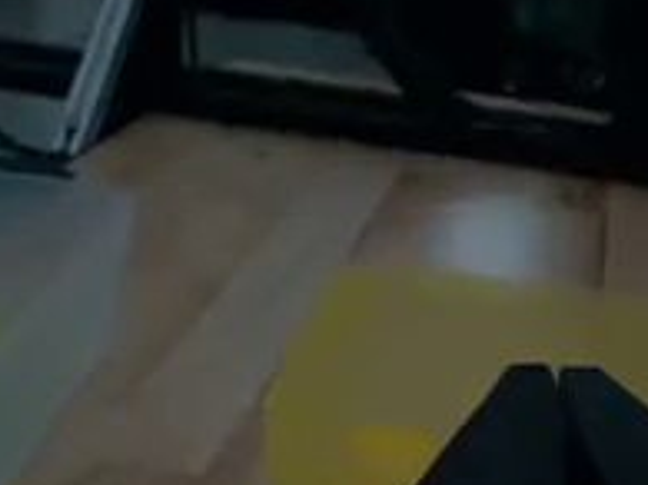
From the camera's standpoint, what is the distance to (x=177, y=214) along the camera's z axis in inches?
24.53

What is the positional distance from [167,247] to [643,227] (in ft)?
0.936

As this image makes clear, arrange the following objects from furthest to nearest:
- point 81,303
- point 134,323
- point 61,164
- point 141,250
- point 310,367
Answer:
point 61,164 > point 141,250 > point 134,323 > point 81,303 > point 310,367

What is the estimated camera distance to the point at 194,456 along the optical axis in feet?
1.335

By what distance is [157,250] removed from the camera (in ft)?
1.880

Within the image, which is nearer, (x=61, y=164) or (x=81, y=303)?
(x=81, y=303)

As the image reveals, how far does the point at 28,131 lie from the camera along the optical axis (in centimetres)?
74.5

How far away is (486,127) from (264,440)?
0.387 m

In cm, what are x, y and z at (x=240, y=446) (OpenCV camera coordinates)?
(-3.0, 7.7, 41.3)

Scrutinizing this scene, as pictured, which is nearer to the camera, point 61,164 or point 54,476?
point 54,476

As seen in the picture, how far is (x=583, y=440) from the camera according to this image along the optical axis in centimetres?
8.5

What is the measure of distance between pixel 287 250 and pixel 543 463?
50.3 centimetres

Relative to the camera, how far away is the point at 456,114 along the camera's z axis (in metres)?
0.752

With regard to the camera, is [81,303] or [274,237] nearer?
[81,303]

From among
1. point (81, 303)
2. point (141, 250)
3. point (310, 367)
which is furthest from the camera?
point (141, 250)

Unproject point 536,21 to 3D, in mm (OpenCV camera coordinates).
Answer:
(203, -210, 1009)

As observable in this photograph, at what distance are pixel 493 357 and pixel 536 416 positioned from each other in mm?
304

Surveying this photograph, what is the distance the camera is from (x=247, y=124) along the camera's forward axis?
784 mm

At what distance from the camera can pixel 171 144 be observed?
734 mm

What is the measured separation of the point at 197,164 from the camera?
2.305 feet

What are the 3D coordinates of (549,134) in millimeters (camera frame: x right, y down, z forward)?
(160, -76, 749)

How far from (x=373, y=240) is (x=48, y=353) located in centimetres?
24.1

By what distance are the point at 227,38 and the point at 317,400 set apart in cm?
57.8
